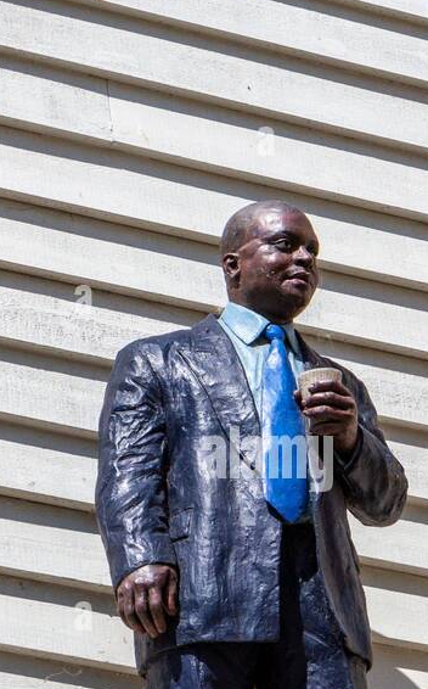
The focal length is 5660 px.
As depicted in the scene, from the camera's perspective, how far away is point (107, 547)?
41.4 ft

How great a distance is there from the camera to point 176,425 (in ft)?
42.5

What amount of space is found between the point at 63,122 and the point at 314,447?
1.69 meters

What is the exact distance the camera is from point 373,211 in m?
14.9

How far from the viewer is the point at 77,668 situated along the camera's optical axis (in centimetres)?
1329

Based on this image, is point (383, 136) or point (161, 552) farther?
point (383, 136)

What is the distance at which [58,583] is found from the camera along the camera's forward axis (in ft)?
44.0

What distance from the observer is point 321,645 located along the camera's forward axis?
41.6ft

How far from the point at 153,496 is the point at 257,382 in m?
0.54

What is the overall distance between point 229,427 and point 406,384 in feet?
5.52

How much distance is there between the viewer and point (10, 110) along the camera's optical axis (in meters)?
14.2

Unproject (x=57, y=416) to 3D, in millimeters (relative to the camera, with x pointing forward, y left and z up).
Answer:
(13700, 378, -175)

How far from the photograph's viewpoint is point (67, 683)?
1324 centimetres

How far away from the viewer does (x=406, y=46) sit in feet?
50.1

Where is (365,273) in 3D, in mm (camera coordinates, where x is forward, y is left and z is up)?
(14650, -392, 184)

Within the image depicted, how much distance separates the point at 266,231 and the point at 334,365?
356mm

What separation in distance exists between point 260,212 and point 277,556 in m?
1.03

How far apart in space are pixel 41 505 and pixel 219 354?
66cm

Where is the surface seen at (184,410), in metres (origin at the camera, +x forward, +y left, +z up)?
(12.99, 0.07, -0.15)
